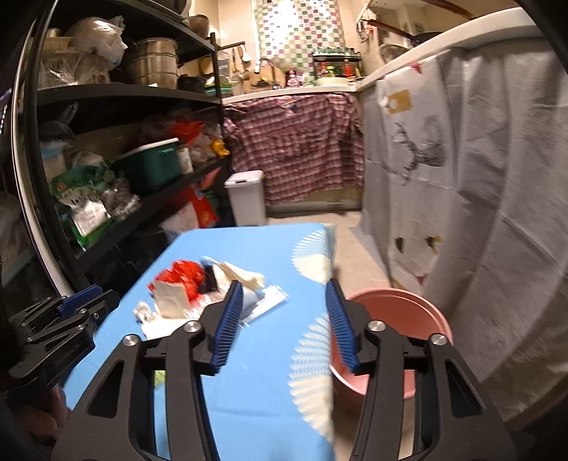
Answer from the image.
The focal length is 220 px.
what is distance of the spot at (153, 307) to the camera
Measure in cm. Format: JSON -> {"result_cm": 39.1}
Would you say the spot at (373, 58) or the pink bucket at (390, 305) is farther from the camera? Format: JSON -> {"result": "spot at (373, 58)"}
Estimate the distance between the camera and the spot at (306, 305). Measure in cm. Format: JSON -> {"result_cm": 37.6}
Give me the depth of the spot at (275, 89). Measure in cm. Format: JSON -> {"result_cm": 141.1}
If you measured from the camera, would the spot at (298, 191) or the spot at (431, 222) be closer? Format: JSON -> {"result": "spot at (431, 222)"}
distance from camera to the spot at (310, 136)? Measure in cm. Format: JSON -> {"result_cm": 119.7}
